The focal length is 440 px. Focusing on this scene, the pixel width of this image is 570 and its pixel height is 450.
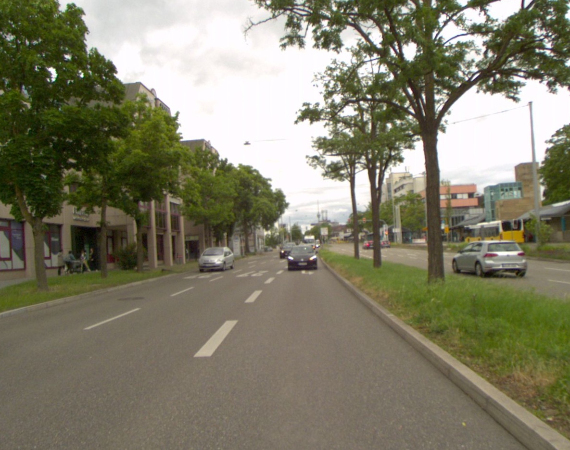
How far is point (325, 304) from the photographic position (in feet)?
38.9

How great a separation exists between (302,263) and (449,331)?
19.4 meters

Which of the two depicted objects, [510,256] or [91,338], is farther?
[510,256]

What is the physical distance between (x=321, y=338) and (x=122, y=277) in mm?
18299

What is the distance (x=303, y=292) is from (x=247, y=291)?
2.41m

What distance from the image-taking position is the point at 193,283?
67.9ft

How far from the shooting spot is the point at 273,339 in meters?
7.80

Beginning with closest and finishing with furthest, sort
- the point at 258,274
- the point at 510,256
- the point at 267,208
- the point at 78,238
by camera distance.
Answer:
the point at 510,256, the point at 258,274, the point at 78,238, the point at 267,208

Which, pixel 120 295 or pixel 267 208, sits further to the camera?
pixel 267 208

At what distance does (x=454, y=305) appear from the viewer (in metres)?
8.26

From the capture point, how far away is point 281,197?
7305cm

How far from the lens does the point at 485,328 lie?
6.56 m

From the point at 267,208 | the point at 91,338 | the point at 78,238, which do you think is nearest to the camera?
the point at 91,338

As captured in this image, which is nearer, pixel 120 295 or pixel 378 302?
pixel 378 302

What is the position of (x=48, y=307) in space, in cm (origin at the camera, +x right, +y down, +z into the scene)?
(-694, 244, 1285)

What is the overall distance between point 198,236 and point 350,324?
45417 millimetres

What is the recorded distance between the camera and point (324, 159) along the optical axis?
22.0 metres

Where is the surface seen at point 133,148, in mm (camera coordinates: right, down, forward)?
(-8003, -3988, 23466)

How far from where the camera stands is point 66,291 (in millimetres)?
17018

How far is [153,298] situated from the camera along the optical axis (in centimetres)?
1520

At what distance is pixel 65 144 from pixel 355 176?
1778 cm

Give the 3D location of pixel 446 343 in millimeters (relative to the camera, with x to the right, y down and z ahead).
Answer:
(2334, 1715, 6182)

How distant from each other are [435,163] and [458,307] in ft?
15.5
